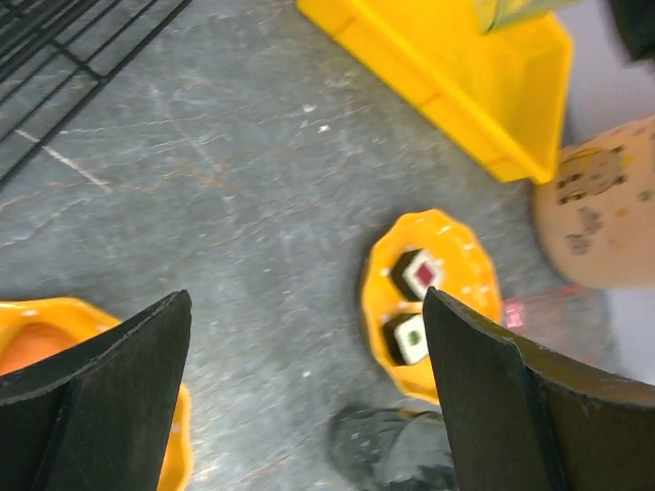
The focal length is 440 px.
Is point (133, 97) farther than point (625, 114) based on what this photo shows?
No

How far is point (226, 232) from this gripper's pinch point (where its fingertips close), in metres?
0.230

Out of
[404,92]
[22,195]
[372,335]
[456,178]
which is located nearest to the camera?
[22,195]

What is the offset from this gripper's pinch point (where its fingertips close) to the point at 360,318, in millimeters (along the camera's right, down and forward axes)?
(38, 50, 274)

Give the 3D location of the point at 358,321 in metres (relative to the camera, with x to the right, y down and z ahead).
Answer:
(0.030, 0.073, 0.424)

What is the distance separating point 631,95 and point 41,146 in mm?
801

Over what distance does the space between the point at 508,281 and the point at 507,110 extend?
24.0cm

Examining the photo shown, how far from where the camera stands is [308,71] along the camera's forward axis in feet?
1.430

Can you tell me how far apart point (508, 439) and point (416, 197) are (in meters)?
0.421

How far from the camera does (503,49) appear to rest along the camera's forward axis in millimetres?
634

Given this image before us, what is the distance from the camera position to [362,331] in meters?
0.425

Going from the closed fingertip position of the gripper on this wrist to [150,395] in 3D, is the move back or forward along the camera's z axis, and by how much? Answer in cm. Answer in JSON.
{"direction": "back", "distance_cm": 4.1}

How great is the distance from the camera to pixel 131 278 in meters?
0.316

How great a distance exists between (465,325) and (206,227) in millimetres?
278

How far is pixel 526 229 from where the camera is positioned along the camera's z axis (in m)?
0.604

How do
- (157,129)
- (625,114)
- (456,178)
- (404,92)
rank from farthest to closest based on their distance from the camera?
(625,114), (456,178), (404,92), (157,129)

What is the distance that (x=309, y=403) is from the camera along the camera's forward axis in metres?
0.382

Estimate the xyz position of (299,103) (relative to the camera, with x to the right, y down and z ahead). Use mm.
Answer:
(-27, -136, 423)

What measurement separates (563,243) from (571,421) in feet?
1.894

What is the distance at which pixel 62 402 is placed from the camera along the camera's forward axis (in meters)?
0.070

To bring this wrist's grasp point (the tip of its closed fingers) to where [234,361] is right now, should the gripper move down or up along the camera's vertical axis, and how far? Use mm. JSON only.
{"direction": "down", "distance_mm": 73}

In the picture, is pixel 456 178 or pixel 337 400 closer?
pixel 337 400

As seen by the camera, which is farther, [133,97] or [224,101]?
[224,101]

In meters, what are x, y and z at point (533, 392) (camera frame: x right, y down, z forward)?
(0.037, 0.026, 0.079)

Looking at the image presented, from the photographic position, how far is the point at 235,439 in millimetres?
341

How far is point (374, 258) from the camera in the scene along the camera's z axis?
422 mm

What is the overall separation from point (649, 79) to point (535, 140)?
265 millimetres
